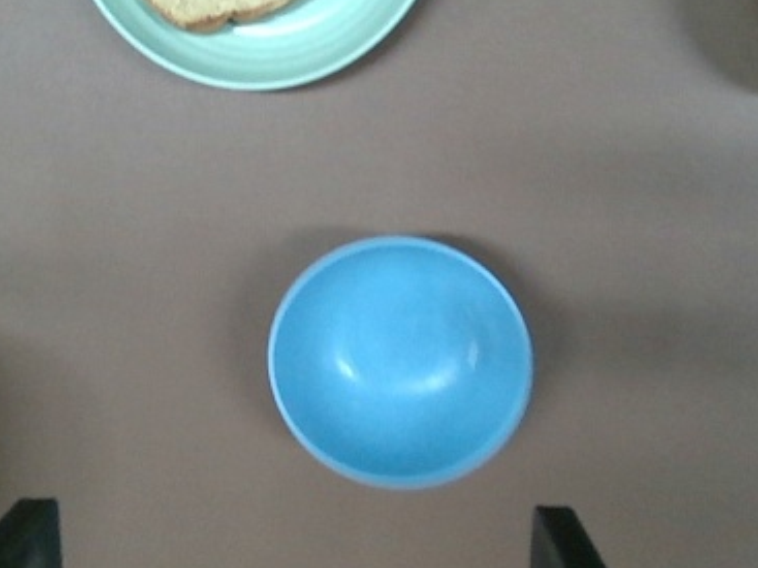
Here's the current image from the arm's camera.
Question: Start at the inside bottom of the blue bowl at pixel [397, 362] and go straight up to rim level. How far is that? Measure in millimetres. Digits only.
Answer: 37

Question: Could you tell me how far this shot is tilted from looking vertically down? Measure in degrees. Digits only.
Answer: 14

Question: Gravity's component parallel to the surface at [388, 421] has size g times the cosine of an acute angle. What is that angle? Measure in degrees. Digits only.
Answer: 56

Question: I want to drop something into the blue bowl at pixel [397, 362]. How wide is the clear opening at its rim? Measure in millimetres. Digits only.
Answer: 129

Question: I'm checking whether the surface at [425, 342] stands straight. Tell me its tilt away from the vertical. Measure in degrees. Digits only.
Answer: 84

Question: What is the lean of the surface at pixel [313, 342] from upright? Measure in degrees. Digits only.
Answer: 51

